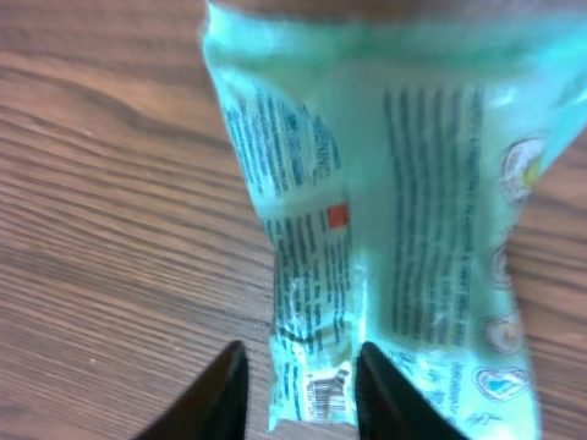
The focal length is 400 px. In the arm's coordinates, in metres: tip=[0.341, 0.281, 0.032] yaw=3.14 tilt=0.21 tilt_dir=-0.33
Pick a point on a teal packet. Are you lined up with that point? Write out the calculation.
Teal packet: pixel (402, 121)
Going straight down, the gripper lands at: (314, 311)
Offset right in the image ≈ 0.021 m
Offset up in the image ≈ 0.054 m
Image right, in the arm's axes = (cos(yaw), sin(yaw)) = (cos(3.14), sin(3.14)) = (-1.000, 0.002)
Image up, in the arm's axes = (-sin(yaw), cos(yaw)) = (-0.002, -1.000)
Move = offset right × image right + offset up × image up = 0.021 × (-1.000, 0.002) + 0.054 × (-0.002, -1.000) = (-0.021, -0.054) m
Goal = tip + move = (0.341, 0.281) + (-0.021, -0.054) = (0.320, 0.227) m
Length of the move = √((-0.021)² + (-0.054)²) = 0.058 m
Lined up (within 0.02 m)? 0.058 ≥ 0.02, so no
